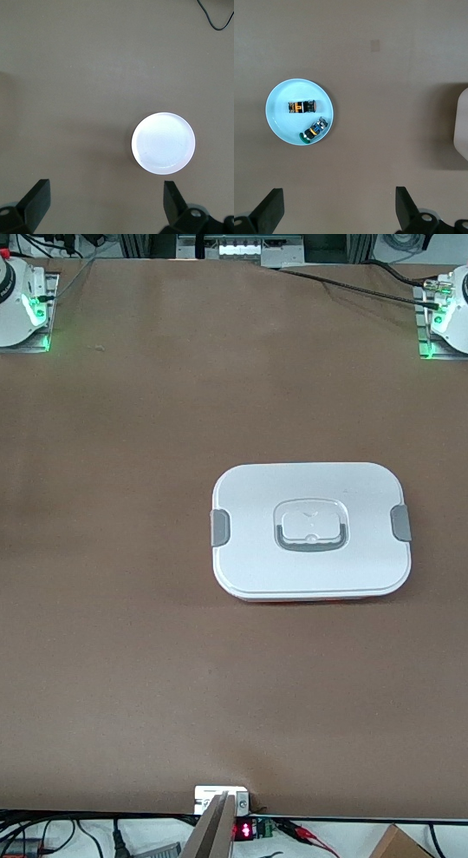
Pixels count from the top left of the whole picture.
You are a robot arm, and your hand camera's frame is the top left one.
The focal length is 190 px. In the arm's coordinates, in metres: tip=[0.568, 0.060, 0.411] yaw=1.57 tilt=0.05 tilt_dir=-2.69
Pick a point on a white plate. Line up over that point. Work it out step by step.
White plate: at (162, 142)
Going straight down, the gripper lands at: (120, 125)
Offset right in the image: about 0.127 m
Offset up in the image: about -0.054 m
Image right, in the arm's axes = (cos(yaw), sin(yaw)) = (cos(1.57), sin(1.57)) = (0.001, 1.000)
Image up, in the arm's axes = (-sin(yaw), cos(yaw)) = (-1.000, 0.001)
Move = offset right * image right + offset up * image up = 0.127 * (0.001, 1.000) + (-0.054) * (-1.000, 0.001) = (0.054, 0.127) m
New position = tip + move = (0.568, 0.060) + (0.054, 0.127) = (0.622, 0.187) m
Length of the move = sqrt(0.054^2 + 0.127^2) = 0.138 m
Lined up before the move (within 0.02 m)? 0.138 >= 0.02, so no
